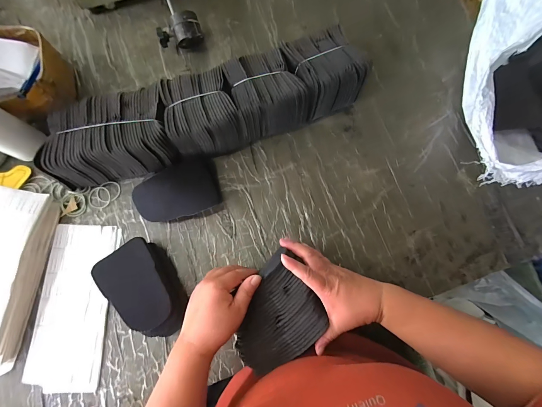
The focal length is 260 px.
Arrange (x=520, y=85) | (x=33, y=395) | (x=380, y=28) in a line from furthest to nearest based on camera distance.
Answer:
(x=380, y=28)
(x=520, y=85)
(x=33, y=395)

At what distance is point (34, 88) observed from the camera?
1.423 ft

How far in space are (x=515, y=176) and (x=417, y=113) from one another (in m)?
0.203

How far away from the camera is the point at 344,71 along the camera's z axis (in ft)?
1.418

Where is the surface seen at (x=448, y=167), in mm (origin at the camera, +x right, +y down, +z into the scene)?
(338, -68, 498)

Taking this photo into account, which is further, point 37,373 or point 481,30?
point 481,30

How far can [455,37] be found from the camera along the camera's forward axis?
532mm

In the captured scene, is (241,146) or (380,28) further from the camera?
(380,28)

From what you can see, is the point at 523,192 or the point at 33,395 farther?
the point at 523,192

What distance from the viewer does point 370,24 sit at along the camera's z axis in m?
0.557

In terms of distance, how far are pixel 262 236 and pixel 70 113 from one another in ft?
1.247

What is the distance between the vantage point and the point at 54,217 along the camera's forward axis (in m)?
0.470

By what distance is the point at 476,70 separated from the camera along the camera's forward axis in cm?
49.6

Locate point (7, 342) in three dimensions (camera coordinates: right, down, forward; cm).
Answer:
(-41.5, 21.8, 41.1)

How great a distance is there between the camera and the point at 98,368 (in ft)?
1.391

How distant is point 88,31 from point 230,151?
1.334 feet

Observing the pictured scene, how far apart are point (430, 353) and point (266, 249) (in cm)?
27.3

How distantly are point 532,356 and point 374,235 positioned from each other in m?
0.240

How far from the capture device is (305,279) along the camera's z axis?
35.3cm

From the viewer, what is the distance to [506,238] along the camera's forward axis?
472 millimetres

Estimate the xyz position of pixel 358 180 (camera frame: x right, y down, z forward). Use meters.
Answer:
(0.166, -0.044, 0.498)

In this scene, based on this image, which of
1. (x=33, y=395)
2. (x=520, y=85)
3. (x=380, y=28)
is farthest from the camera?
(x=380, y=28)

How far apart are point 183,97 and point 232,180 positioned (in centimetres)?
16.5
